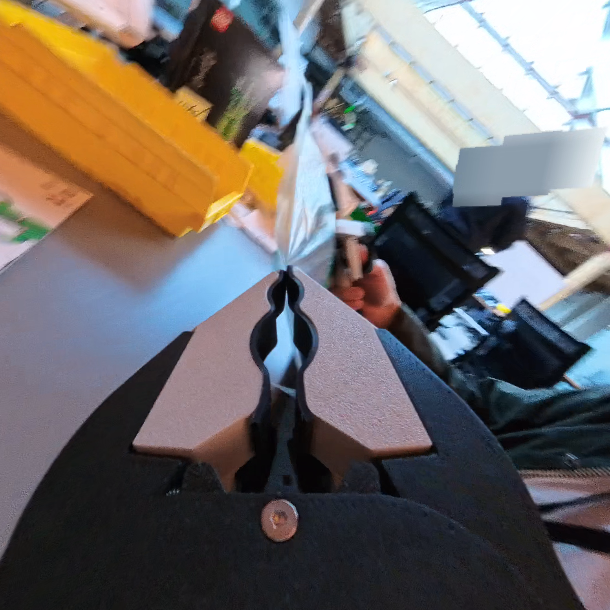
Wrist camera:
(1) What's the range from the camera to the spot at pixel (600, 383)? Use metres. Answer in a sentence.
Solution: The distance from the camera to the spot at pixel (600, 383) is 4.966 metres.
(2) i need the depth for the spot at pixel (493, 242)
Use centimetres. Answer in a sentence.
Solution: From the viewpoint of this photo, the spot at pixel (493, 242) is 164.2 centimetres away.
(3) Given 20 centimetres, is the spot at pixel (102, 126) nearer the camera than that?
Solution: No
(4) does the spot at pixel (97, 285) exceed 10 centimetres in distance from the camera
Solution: Yes
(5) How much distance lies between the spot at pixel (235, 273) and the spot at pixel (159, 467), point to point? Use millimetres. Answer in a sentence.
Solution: The spot at pixel (235, 273) and the spot at pixel (159, 467) sit about 413 millimetres from each other.
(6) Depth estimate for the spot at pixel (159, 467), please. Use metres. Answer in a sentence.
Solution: Looking through the camera, the spot at pixel (159, 467) is about 0.061 metres away.
